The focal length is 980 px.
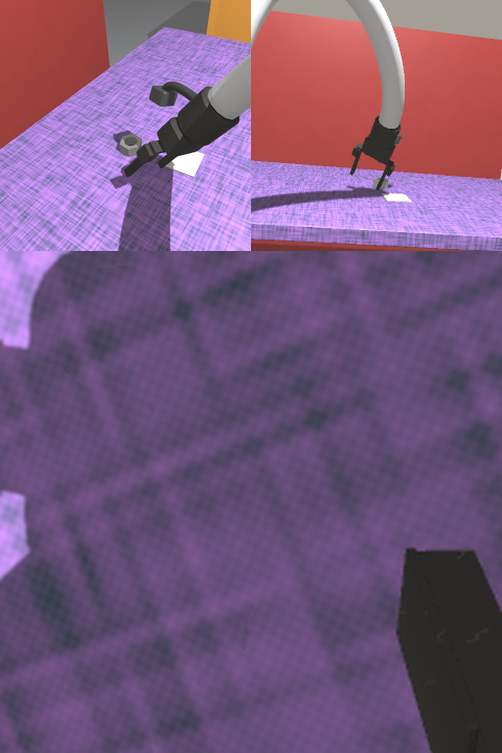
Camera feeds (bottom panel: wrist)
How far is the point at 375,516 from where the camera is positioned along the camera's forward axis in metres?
0.129

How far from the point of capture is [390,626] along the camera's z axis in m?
0.130

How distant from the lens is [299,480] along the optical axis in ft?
0.432

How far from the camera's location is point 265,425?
13.2 cm

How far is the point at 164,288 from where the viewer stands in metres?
0.135

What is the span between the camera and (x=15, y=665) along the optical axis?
0.149 meters
